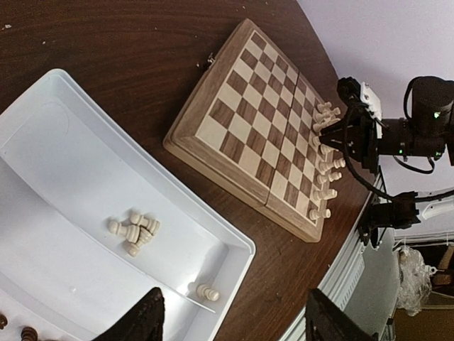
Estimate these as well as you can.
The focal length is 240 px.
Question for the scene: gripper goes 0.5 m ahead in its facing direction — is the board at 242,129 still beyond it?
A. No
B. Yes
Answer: A. No
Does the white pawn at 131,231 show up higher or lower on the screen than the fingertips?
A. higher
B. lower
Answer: A. higher
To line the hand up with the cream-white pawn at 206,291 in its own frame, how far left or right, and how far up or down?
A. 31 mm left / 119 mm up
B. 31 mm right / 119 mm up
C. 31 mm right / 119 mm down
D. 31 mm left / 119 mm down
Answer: D. 31 mm left / 119 mm down
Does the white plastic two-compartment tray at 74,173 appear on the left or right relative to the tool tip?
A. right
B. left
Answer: B. left
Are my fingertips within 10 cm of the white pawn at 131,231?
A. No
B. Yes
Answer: A. No
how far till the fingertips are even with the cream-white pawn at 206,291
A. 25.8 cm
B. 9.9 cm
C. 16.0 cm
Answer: B. 9.9 cm
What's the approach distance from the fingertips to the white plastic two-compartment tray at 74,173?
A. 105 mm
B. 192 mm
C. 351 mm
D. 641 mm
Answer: A. 105 mm
